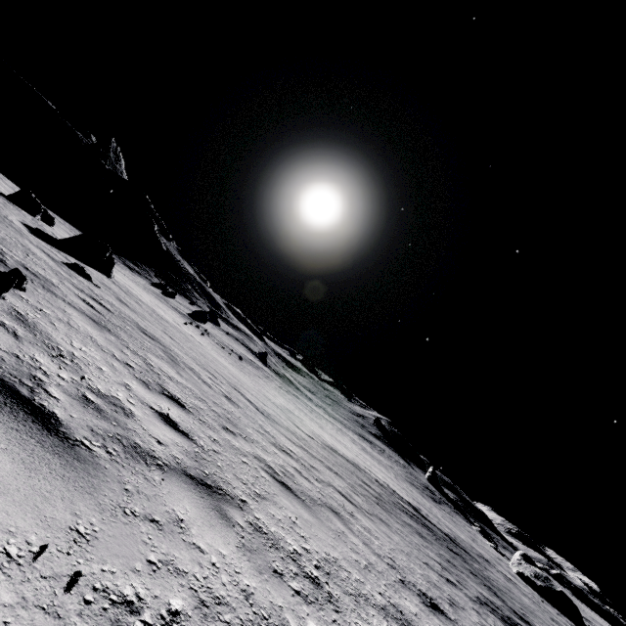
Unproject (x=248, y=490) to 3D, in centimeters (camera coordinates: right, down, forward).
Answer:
(-80, 221, 390)

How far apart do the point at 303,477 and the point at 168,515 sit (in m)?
5.19

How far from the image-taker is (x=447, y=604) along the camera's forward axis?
245 inches

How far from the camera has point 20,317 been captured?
341cm

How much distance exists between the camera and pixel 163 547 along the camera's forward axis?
1.97 m

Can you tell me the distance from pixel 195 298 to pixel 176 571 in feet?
184

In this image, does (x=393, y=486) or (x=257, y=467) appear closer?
(x=257, y=467)

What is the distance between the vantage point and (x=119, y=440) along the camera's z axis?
2697 millimetres

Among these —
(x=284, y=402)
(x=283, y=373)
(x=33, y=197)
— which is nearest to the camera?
(x=33, y=197)

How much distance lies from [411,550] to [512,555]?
64.0 metres

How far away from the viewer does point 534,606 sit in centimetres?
1792

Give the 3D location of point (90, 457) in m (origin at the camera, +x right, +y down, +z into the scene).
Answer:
(-1.57, 1.02, 2.21)

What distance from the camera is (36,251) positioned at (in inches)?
291

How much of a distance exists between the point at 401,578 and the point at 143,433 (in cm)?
535

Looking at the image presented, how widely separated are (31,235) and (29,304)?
284 inches

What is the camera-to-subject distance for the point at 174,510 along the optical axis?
94.4 inches

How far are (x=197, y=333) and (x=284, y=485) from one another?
18.1 m

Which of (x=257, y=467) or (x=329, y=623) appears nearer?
(x=329, y=623)

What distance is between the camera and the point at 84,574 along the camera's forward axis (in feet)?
4.73

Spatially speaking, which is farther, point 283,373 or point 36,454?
point 283,373

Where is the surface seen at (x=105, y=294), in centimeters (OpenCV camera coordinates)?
(-607, -53, 914)

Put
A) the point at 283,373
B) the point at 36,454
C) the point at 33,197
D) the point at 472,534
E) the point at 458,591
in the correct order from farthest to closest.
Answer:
the point at 283,373 > the point at 472,534 > the point at 33,197 > the point at 458,591 > the point at 36,454

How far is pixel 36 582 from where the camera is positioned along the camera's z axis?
127cm
